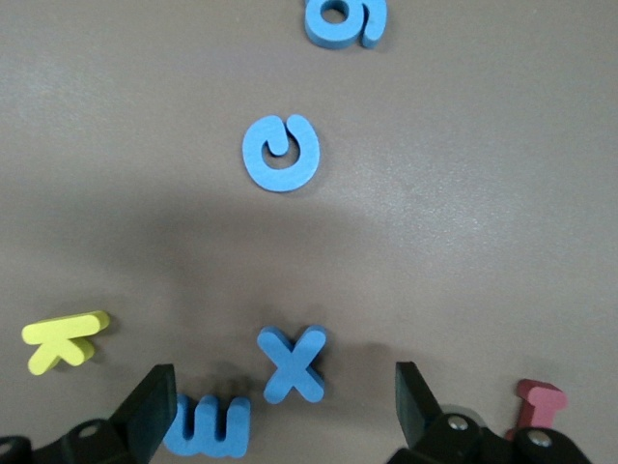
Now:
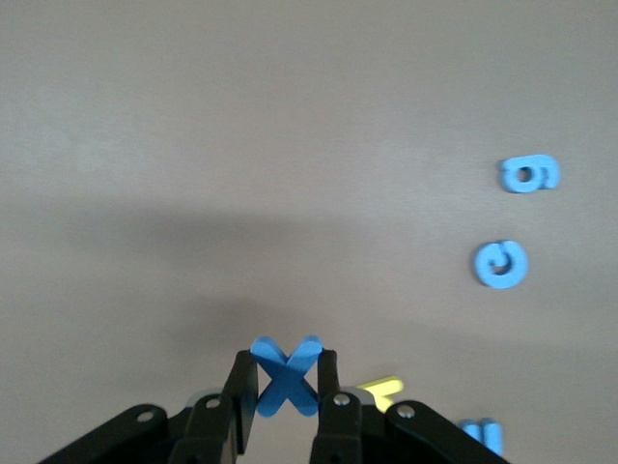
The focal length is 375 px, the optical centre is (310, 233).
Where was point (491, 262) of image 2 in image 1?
[266, 146]
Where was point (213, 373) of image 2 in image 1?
out of view
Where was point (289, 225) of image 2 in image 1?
out of view
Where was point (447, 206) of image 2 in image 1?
[215, 51]
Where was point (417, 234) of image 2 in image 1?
[162, 89]
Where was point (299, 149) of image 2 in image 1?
out of view
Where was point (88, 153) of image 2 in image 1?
out of view
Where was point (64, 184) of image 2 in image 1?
out of view
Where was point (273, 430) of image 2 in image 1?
out of view
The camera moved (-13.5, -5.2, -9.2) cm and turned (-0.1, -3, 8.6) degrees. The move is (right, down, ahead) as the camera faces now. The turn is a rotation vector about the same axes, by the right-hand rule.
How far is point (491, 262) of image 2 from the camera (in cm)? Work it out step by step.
Match in image 1: (266, 146)
Lens distortion: small
Corrected for the turn = (266, 146) rotated by (0.1, 3, -8.6) degrees = (273, 152)
Parallax in x = 273 − 491 = -218 px
Pixels from centre = 273 − 310 = -37 px
Depth = (focal length × move right − pixels from centre × move ahead) / parallax = (375 × (-13.5) − (-37) × (-9.2)) / (-218) = (-5062.5 − 340.4) / (-218) = -5402.9 / (-218) = 24.8 cm
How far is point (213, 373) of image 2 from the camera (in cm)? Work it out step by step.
Match in image 1: out of view, so can't triangulate
Estimated depth ≈ 26.4 cm
